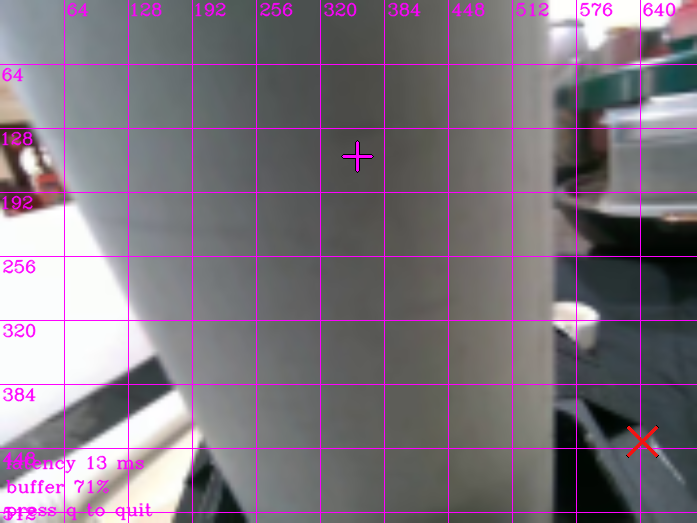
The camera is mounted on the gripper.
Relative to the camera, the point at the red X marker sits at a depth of 62 mm.
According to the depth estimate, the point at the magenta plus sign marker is 45 mm from the camera.
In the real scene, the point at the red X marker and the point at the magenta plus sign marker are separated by 56 mm, point to point.
